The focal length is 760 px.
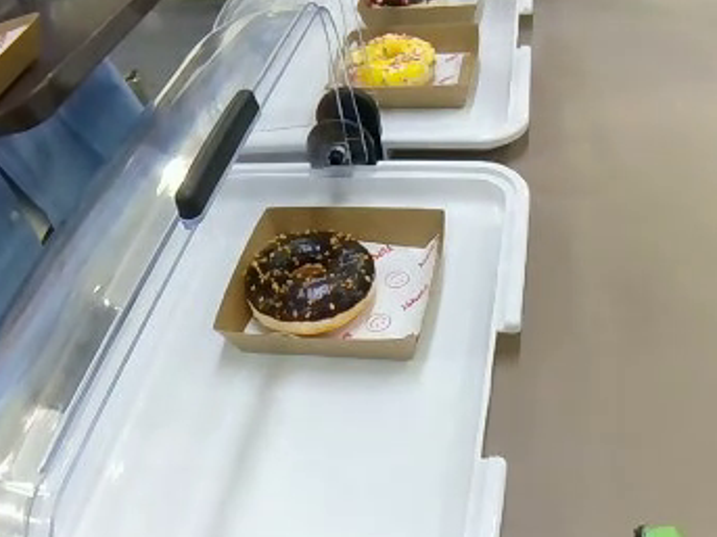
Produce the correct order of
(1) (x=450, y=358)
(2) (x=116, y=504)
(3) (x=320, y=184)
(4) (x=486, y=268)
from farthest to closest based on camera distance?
(3) (x=320, y=184)
(4) (x=486, y=268)
(1) (x=450, y=358)
(2) (x=116, y=504)

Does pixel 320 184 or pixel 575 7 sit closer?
pixel 320 184

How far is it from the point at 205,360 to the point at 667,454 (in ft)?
1.029

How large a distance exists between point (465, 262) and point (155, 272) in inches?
11.28

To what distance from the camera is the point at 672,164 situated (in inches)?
24.41

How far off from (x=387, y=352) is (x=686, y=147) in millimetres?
353

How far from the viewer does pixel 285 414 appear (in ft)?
1.566

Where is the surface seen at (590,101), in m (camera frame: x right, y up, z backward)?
(0.225, 0.166, -0.707)

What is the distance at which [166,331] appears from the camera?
0.547 metres

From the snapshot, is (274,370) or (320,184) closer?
(274,370)

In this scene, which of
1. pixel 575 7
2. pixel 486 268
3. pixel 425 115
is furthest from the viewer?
pixel 575 7

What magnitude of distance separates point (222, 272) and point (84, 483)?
0.199m

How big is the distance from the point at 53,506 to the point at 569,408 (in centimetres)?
31.9

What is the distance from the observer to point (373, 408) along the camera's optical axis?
47.1cm

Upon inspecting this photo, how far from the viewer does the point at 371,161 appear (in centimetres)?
62.3

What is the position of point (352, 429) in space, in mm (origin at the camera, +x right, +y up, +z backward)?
(-4, -99, -461)

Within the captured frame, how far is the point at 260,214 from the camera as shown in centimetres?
58.2

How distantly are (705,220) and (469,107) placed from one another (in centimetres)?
24.8

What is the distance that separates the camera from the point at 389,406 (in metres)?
0.469

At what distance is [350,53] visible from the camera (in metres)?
0.769

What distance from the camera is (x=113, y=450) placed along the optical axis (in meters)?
0.474

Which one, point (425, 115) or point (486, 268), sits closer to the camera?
point (486, 268)

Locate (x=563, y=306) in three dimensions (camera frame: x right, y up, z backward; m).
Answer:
(0.143, -0.025, -0.518)
